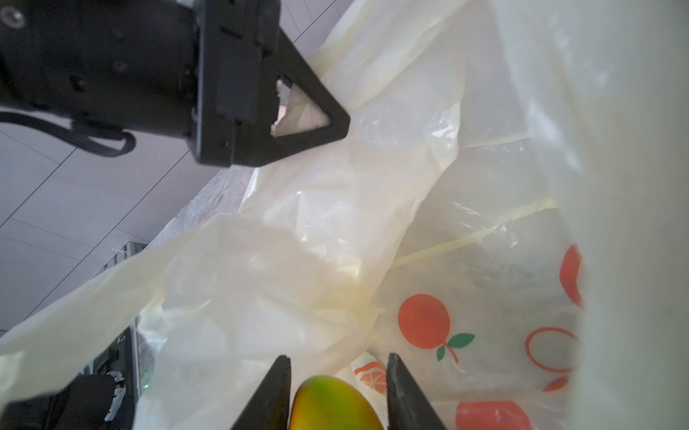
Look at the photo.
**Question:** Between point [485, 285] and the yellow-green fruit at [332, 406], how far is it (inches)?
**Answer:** around 7.7 inches

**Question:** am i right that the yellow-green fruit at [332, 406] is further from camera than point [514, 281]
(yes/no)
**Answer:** no

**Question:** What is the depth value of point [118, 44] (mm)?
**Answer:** around 97 millimeters

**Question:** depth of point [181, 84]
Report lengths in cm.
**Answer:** around 11.3 centimeters

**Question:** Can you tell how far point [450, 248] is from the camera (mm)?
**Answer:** around 239 millimeters

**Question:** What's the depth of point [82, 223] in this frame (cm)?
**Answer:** around 47.8 centimeters

